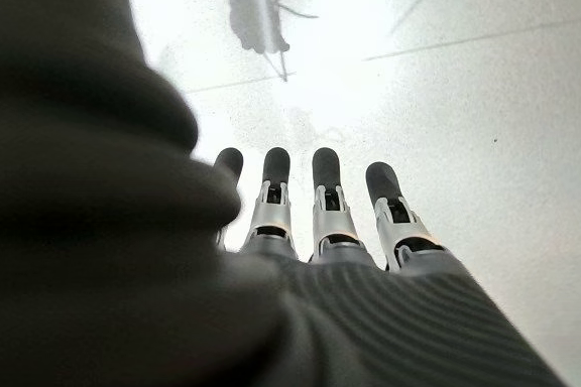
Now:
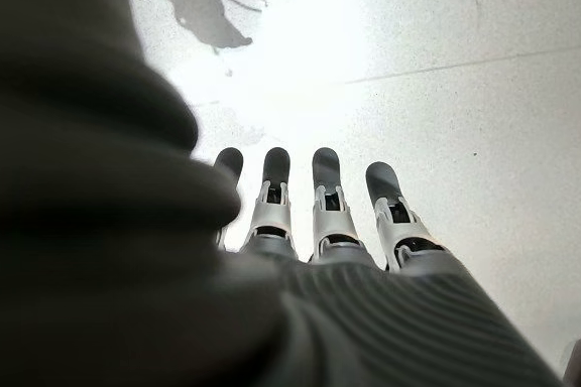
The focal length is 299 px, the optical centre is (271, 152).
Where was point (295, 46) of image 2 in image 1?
[289, 27]
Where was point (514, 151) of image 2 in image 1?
[543, 137]
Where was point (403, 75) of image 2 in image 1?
[407, 53]
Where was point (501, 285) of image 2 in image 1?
[533, 290]
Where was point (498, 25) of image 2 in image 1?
out of view
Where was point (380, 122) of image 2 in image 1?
[384, 105]
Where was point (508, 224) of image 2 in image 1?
[539, 220]
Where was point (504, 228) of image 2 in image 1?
[534, 225]
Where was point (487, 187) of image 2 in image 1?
[512, 178]
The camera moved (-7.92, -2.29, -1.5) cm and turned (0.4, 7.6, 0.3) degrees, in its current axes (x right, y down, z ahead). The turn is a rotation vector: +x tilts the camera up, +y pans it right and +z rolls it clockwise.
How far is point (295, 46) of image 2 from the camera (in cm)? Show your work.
Match in image 1: (289, 27)
Lens distortion: small
With the camera's turn undone = (289, 27) rotated by (-0.4, -7.6, -0.3) degrees = (249, 29)
Parallax in x = 249 - 295 = -46 px
Pixels from centre = 249 - 271 = -22 px
Depth = (focal length * move right - pixels from centre * move ahead) / parallax = (299 * (-7.92) - (-22) * (-1.5)) / (-46) = (-2368.08 - 33) / (-46) = -2401.08 / (-46) = 52.2 cm
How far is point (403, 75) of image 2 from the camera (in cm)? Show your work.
Match in image 1: (407, 53)
Lens distortion: small
With the camera's turn undone = (407, 53) rotated by (-0.4, -7.6, -0.3) degrees = (361, 59)
Parallax in x = 361 - 403 = -42 px
Pixels from centre = 361 - 271 = 90 px
Depth = (focal length * move right - pixels from centre * move ahead) / parallax = (299 * (-7.92) - 90 * (-1.5)) / (-42) = (-2368.08 - (-135)) / (-42) = -2233.08 / (-42) = 53.2 cm
